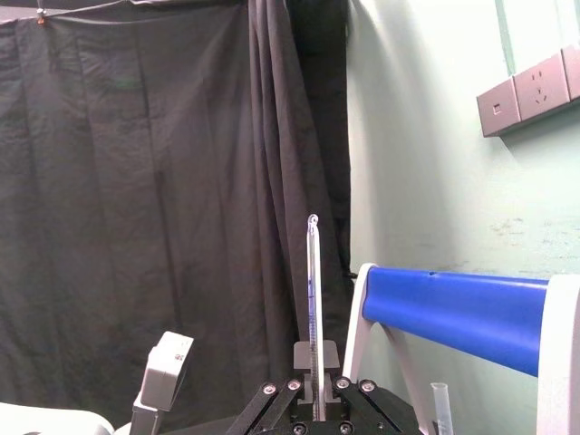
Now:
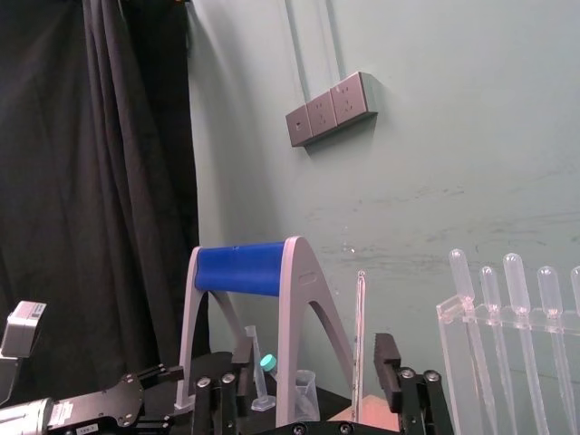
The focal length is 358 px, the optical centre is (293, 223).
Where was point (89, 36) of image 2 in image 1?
[252, 34]
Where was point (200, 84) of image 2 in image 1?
[359, 75]
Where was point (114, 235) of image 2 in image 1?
[266, 236]
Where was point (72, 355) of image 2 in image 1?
[221, 352]
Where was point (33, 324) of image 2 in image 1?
[176, 372]
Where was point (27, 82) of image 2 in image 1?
[198, 85]
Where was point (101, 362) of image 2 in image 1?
[246, 365]
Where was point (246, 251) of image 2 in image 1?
[454, 283]
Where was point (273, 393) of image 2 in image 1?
out of view
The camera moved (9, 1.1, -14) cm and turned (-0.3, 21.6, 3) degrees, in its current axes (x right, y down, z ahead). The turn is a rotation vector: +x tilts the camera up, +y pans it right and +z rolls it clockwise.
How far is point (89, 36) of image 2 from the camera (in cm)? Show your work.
In image 1: (252, 34)
Lens distortion: small
Corrected for the turn = (252, 34) rotated by (0.3, -21.6, -3) degrees = (89, 13)
Disparity in y = 13 − 36 = -23 px
Pixels from centre = 13 − 223 = -210 px
Depth = (focal length × move down − pixels from centre × move ahead) / disparity = (358 × 1.1 − (-210) × (-14)) / (-23) = (393.8 − 2940) / (-23) = -2546.2 / (-23) = 110.7 cm
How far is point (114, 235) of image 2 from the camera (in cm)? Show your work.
In image 1: (266, 236)
Lens distortion: small
Corrected for the turn = (266, 236) rotated by (0.3, -21.6, -3) degrees = (120, 241)
Disparity in x = 120 − 114 = 6 px, too small to triangulate
Depth ≈ 105.8 cm
